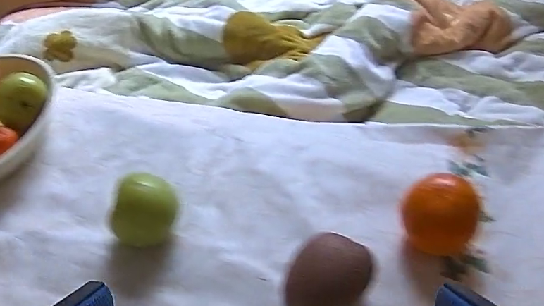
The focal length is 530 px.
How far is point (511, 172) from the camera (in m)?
0.40
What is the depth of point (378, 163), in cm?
41.6
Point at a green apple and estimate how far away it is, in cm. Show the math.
Location: (145, 210)
Endpoints: (137, 247), (152, 174)
Span in the image = √((152 − 137)² + (247 − 174)²) = 75 px
Real span ≈ 5.1 cm
Depth = focal length × real span ÷ span in the image = 530 × 5.1 ÷ 75 = 36.0 cm
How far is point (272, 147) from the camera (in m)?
0.43
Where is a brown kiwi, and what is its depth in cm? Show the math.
Location: (328, 274)
Endpoints: (291, 263), (361, 298)
Span in the image = √((361 − 291)² + (298 − 263)²) = 78 px
Real span ≈ 4.7 cm
Depth = focal length × real span ÷ span in the image = 530 × 4.7 ÷ 78 = 31.9 cm
